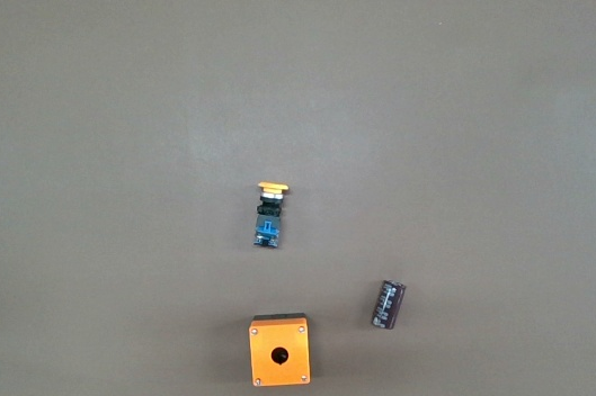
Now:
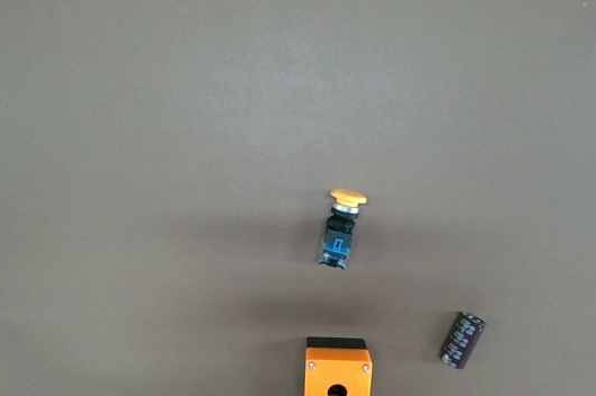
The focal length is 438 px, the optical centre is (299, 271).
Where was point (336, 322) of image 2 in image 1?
[277, 299]
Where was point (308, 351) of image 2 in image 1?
[252, 323]
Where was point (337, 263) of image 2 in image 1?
[269, 243]
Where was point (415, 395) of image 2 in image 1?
[356, 361]
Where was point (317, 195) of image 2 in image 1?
[249, 188]
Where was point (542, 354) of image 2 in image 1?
[461, 312]
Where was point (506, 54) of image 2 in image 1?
[386, 65]
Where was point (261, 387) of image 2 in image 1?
[218, 366]
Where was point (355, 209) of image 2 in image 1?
[280, 195]
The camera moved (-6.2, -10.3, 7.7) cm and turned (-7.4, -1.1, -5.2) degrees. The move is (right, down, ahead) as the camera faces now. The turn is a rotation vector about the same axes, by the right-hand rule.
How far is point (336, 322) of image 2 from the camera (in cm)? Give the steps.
Same point in image 1: (277, 299)
Lens distortion: small
Without the rotation = (277, 299) rotated by (7.4, 1.1, 5.2) degrees = (286, 241)
Parallax in y = 241 − 322 = -81 px
Pixels from centre = 241 − 271 = -30 px
Depth = (focal length × move down − pixels from centre × move ahead) / parallax = (438 × (-10.3) − (-30) × 7.7) / (-81) = (-4511.4 − (-231)) / (-81) = -4280.4 / (-81) = 52.8 cm
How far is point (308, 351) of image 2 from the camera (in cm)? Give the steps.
Same point in image 1: (252, 323)
Lens distortion: small
Without the rotation = (252, 323) rotated by (7.4, 1.1, 5.2) degrees = (259, 262)
Parallax in y = 262 − 351 = -89 px
Pixels from centre = 262 − 271 = -9 px
Depth = (focal length × move down − pixels from centre × move ahead) / parallax = (438 × (-10.3) − (-9) × 7.7) / (-89) = (-4511.4 − (-69.3)) / (-89) = -4442.1 / (-89) = 49.9 cm
